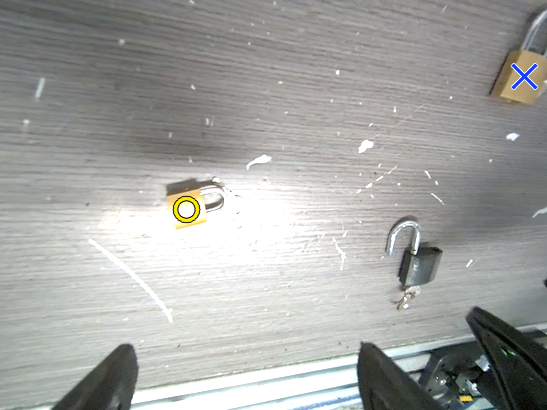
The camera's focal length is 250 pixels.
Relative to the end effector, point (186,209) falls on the left.
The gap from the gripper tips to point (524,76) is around 251 mm.
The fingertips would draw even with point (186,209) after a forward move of 70 mm.
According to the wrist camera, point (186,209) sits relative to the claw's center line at 26 mm up.
